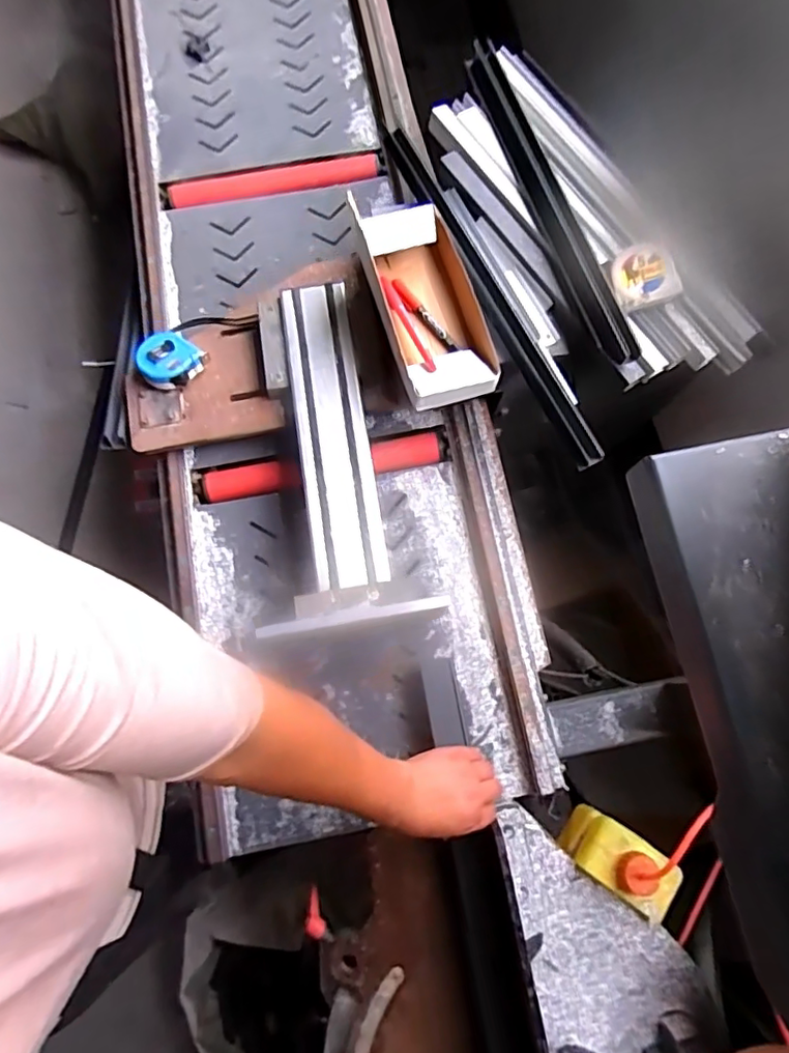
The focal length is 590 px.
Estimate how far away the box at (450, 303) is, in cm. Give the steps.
Edges: (349, 191), (424, 410)
Actual size: about 25.6 cm
Size in the image = sqrt((424 - 349)^2 + (410 - 191)^2) = 231 px
Depth = focal length * actual size / size in the image = 590 * 25.6 / 231 = 65.4 cm
